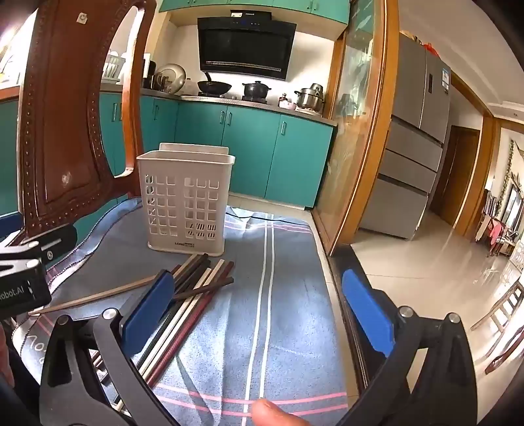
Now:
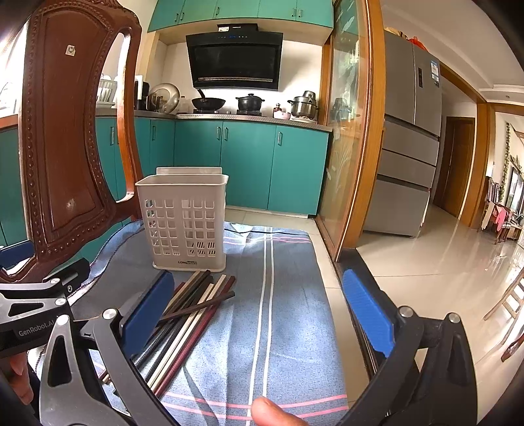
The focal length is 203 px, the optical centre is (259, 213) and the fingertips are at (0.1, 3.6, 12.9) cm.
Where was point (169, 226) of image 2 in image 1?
[169, 205]
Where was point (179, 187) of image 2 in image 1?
[183, 164]
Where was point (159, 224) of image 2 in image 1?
[158, 202]
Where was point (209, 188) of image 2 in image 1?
[214, 167]
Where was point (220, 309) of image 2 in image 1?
[217, 295]
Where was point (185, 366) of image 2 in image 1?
[178, 355]
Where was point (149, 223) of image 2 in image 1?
[147, 201]
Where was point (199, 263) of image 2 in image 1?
[196, 246]
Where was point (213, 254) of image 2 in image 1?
[212, 237]
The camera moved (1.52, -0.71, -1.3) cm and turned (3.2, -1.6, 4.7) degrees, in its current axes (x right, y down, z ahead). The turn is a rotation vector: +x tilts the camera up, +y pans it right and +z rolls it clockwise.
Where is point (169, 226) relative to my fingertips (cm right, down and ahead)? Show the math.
Same point in image 1: (169, 205)
Lens distortion: small
Corrected for the turn = (169, 205) rotated by (-3.2, 1.6, -4.7) degrees = (176, 223)
Disparity in x = 176 - 169 = 7 px, too small to triangulate
Depth by eye ≈ 29.7 cm
Right of the camera ≈ -14.2 cm
Down from the camera ≈ 2.1 cm
Offset = (right, down, depth) - fingertips = (-14.2, 2.1, 29.7) - (0.1, 3.6, 12.9) = (-14.3, -1.5, 16.8) cm
Is that point where the fingertips would close? no
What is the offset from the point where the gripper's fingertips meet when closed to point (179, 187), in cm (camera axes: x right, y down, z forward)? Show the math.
Same point in image 1: (183, 164)
Lens distortion: small
Corrected for the turn = (183, 164) rotated by (-3.2, 1.6, -4.7) degrees = (187, 182)
Disparity in x = 187 - 179 = 8 px, too small to triangulate
Depth by eye ≈ 27.3 cm
Right of the camera ≈ -11.5 cm
Down from the camera ≈ -3.7 cm
Offset = (right, down, depth) - fingertips = (-11.5, -3.7, 27.3) - (0.1, 3.6, 12.9) = (-11.6, -7.3, 14.4) cm
Is that point where the fingertips would close? no
